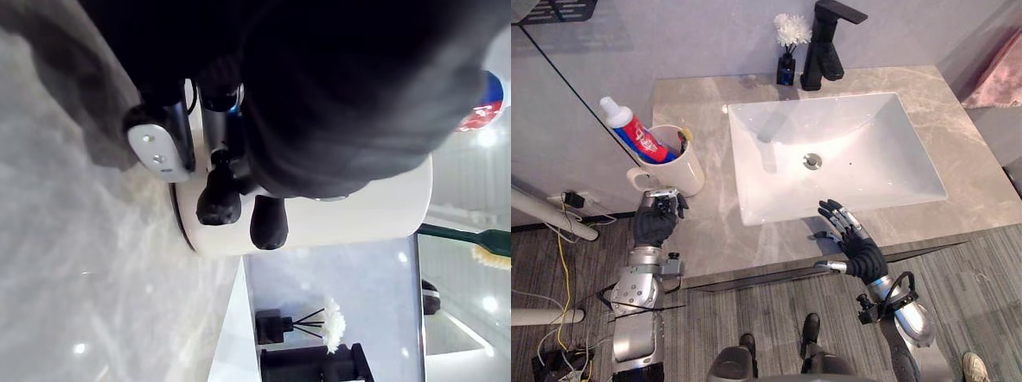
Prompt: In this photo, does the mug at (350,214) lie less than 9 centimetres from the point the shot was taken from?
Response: nope

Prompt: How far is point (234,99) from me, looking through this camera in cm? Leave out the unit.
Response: 9.7

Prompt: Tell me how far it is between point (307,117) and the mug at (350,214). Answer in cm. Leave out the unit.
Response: 11.2

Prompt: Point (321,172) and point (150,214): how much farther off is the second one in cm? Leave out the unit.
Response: 3.7

